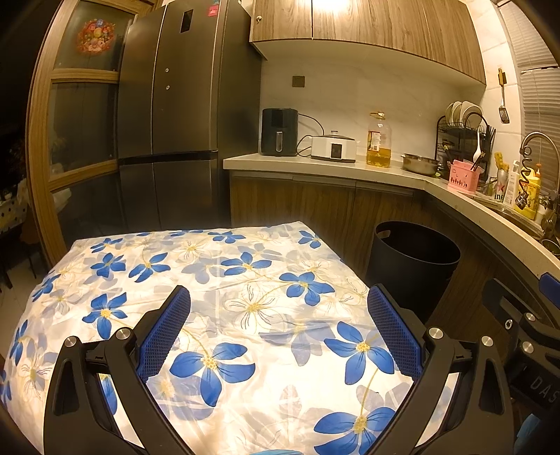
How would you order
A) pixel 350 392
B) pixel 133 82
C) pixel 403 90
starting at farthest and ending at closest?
pixel 403 90 > pixel 133 82 > pixel 350 392

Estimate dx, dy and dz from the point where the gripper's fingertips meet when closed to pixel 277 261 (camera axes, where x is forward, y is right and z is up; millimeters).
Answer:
(336, -3, -35)

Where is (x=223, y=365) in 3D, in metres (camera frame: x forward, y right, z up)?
(0.224, -0.068, -0.170)

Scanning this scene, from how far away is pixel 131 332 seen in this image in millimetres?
63

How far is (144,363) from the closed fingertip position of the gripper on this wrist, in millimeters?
90

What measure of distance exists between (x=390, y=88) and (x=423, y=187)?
0.854 meters

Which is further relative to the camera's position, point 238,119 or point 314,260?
point 238,119

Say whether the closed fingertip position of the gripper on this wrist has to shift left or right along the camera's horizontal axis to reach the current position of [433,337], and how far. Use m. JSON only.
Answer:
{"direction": "right", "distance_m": 0.059}

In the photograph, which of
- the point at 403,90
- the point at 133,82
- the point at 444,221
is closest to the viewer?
the point at 444,221

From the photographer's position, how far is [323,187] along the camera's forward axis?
3.196 ft

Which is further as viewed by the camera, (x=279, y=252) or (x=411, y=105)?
(x=411, y=105)

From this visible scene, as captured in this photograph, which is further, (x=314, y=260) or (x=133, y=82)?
(x=133, y=82)

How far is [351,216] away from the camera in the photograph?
99.3 centimetres

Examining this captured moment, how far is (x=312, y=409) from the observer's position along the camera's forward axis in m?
0.181

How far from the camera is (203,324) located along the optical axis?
11.01 inches

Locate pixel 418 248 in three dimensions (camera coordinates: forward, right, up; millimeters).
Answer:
(513, 392, -54)

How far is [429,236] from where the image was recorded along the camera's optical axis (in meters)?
0.483

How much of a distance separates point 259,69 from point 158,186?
1.032 metres

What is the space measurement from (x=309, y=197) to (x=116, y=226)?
130.1cm

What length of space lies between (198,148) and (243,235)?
550 millimetres

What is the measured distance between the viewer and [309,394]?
198mm

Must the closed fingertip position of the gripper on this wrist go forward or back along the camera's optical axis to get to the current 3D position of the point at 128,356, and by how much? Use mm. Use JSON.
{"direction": "back", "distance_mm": 77}

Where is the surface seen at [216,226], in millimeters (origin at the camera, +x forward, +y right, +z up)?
(1050, -309, 12)

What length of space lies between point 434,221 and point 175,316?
98.3 cm

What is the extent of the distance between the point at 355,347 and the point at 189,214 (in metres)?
0.976

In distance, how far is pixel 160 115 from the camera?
84.9cm

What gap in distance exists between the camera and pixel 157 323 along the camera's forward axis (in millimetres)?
75
